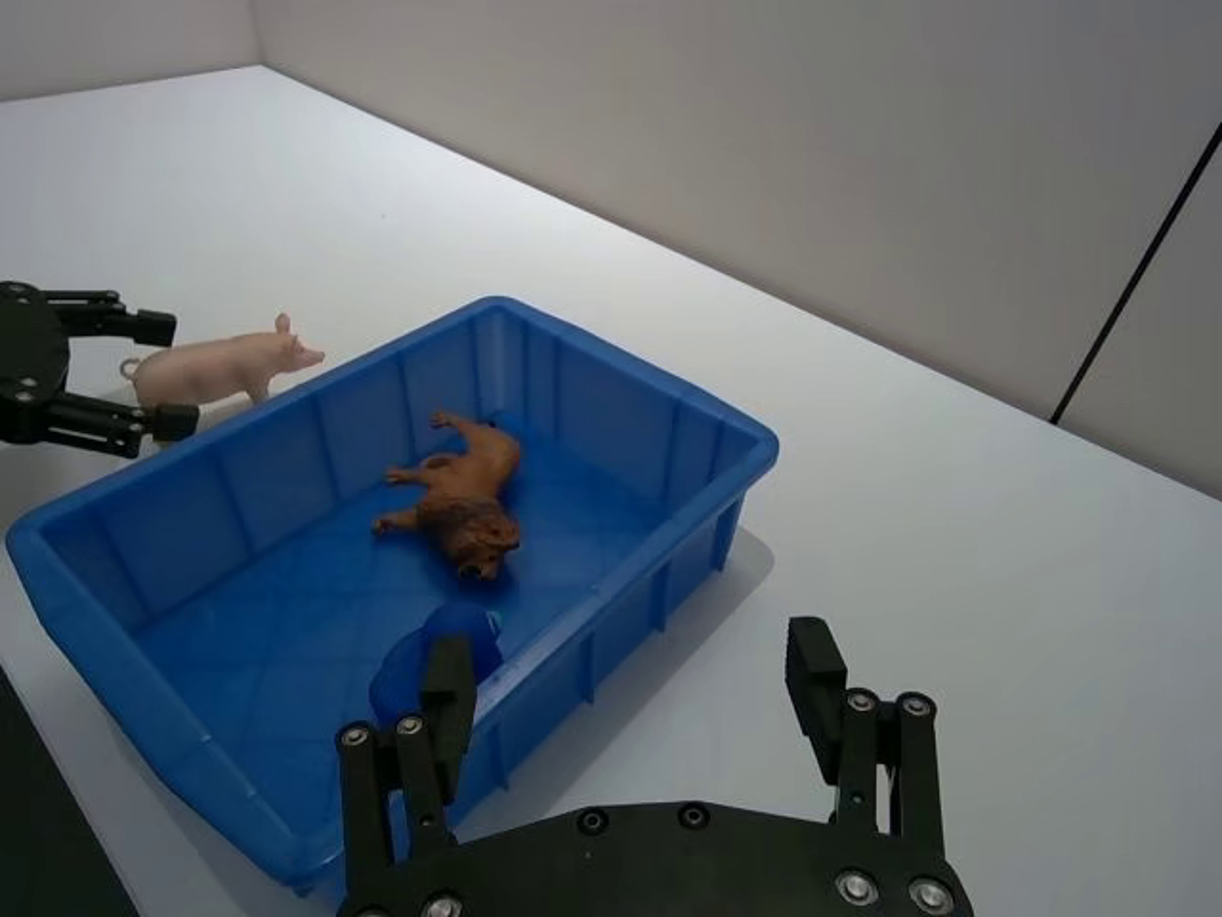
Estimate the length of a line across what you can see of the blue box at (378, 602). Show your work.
Actual size ≈ 25.2 cm
Edges: (119, 725), (759, 424)
Size in the image = √((759 - 119)² + (725 - 424)²) = 707 px
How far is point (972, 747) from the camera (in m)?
0.298
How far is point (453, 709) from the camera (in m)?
0.155
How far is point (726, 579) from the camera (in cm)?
35.3
